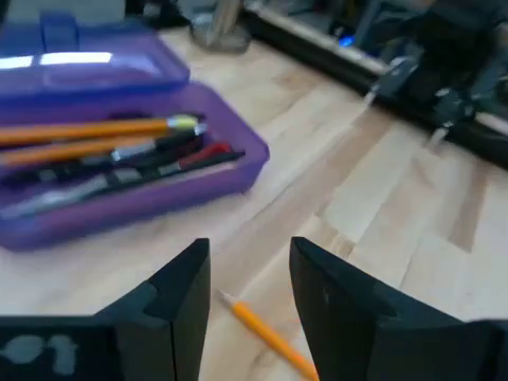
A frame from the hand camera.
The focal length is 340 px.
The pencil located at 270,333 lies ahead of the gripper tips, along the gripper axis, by 7 cm.
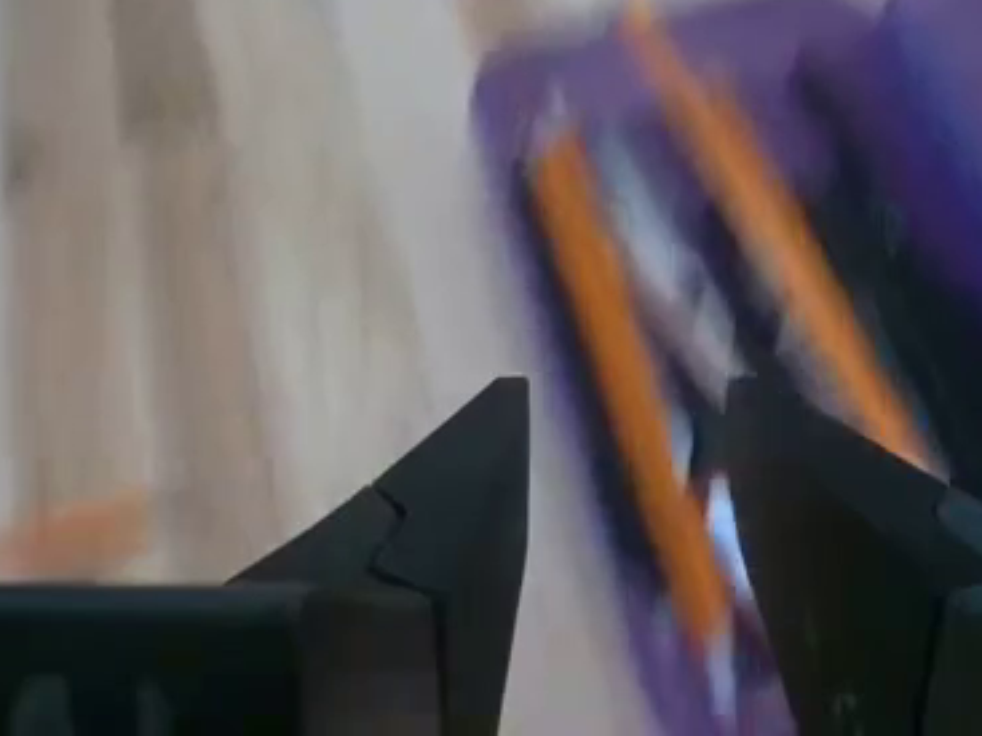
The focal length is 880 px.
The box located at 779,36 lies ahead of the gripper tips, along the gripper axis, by 21 cm.
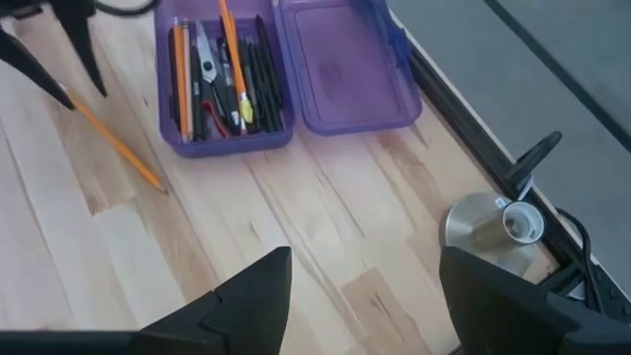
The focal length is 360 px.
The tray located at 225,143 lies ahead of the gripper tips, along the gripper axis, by 26 cm.
